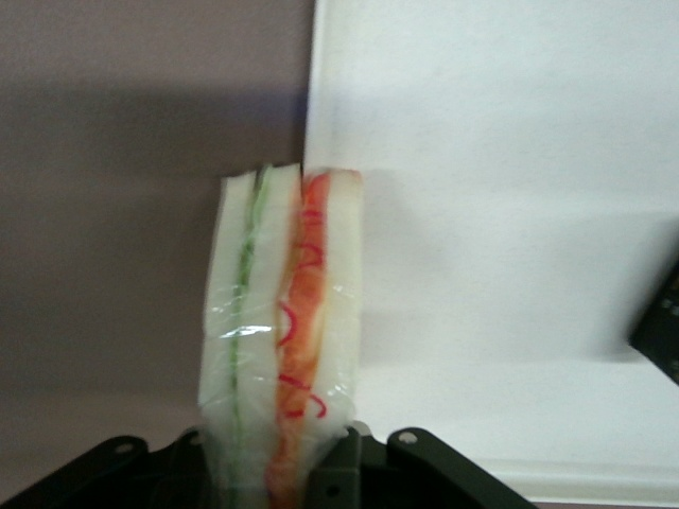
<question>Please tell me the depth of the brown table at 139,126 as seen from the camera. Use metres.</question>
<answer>0.165m</answer>
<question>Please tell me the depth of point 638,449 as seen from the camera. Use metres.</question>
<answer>0.240m</answer>
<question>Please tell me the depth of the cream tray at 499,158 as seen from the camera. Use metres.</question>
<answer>0.173m</answer>
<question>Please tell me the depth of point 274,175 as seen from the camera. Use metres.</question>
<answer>0.148m</answer>
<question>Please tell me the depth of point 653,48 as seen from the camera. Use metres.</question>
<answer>0.160m</answer>
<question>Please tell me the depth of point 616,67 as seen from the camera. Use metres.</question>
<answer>0.162m</answer>
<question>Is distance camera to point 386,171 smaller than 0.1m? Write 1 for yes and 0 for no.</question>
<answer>0</answer>
